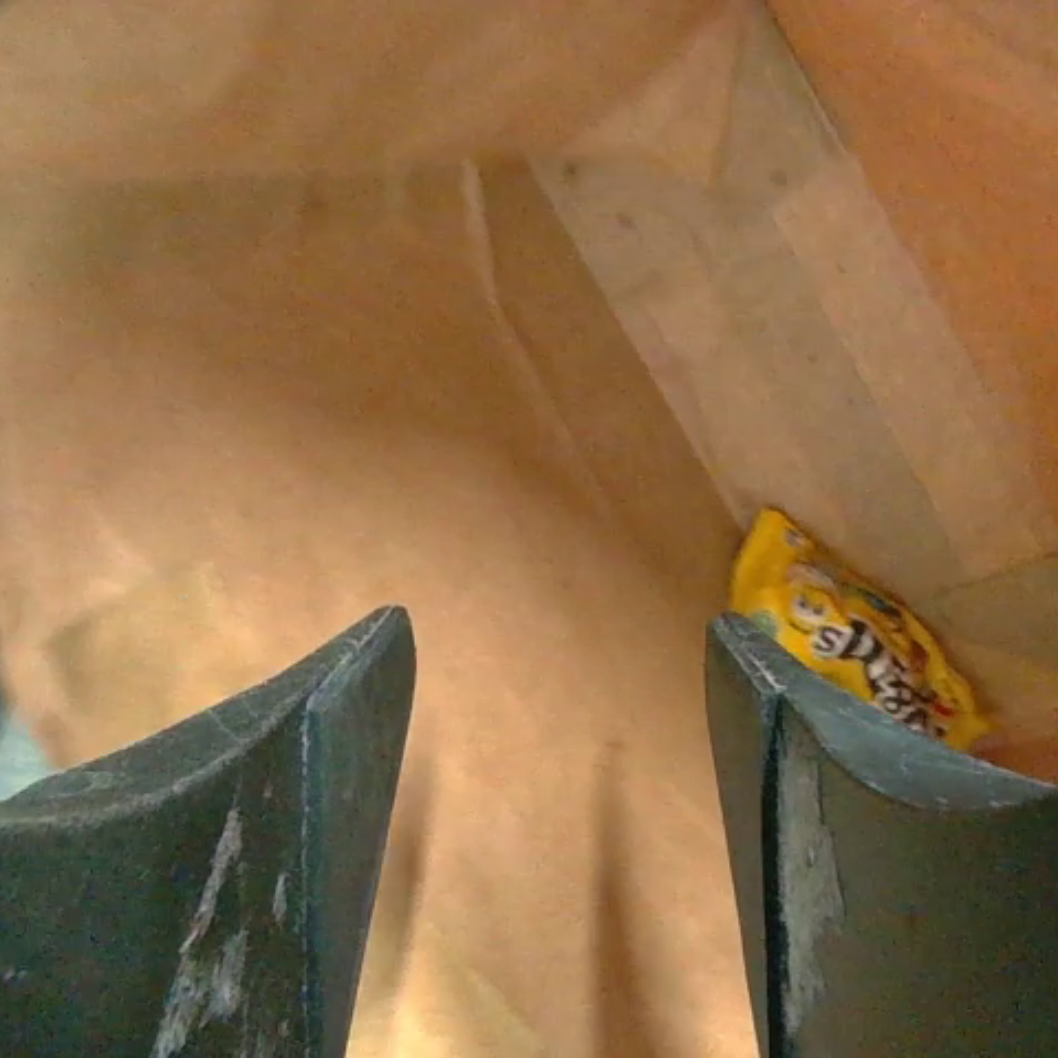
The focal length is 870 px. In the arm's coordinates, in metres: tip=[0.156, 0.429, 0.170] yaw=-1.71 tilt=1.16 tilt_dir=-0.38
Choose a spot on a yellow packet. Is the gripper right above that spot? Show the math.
Yellow packet: pixel (847, 629)
Spot straight below the gripper: (354, 664)
Error right in the image ~ 0.180 m
Error up in the image ~ 0.017 m
Image right, in the arm's axes = (cos(yaw), sin(yaw)) = (cos(-1.71), sin(-1.71)) = (-0.139, -0.990)
Image up, in the arm's axes = (-sin(yaw), cos(yaw)) = (0.990, -0.139)
Move = error right * image right + error up * image up = 0.180 * (-0.139, -0.990) + 0.017 * (0.990, -0.139) = (-0.008, -0.181) m
New position = tip + move = (0.156, 0.429) + (-0.008, -0.181) = (0.148, 0.248) m
Distance to move = sqrt((-0.008)**2 + (-0.181)**2) = 0.181 m
Lined up (within 0.02 m)? 0.181 >= 0.02, so no
